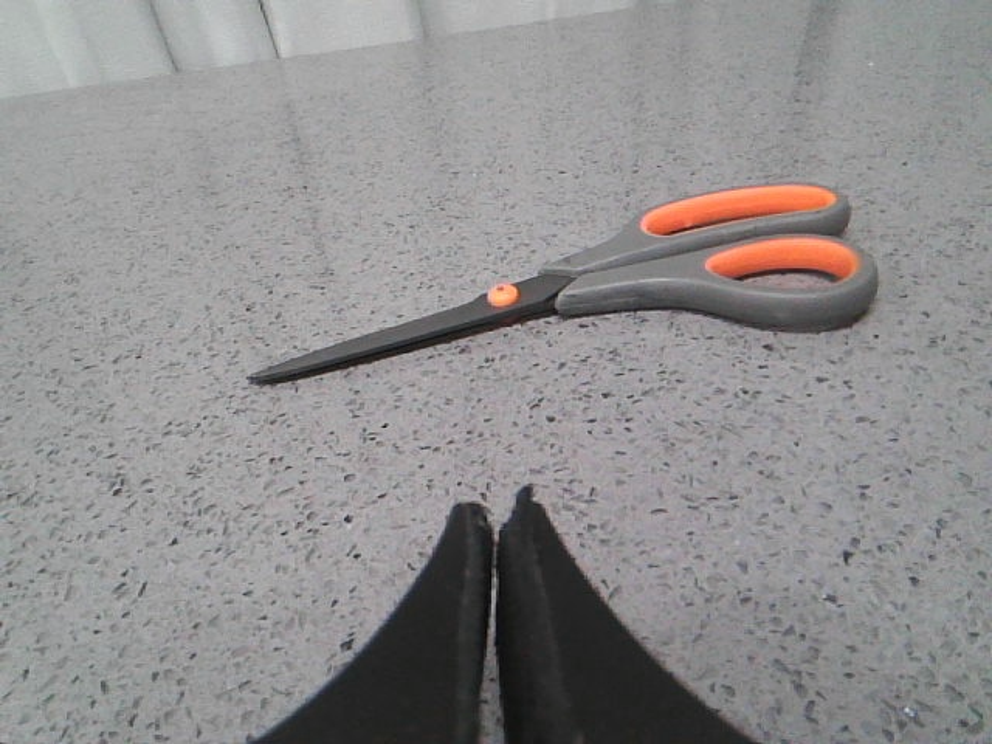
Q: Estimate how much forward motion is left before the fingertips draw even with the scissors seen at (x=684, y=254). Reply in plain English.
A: 144 mm or so.
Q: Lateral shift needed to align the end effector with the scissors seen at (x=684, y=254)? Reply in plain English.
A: For the scissors seen at (x=684, y=254): 63 mm to the right.
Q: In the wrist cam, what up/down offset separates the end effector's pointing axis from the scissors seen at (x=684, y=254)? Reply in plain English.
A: A correction of 11 mm up.
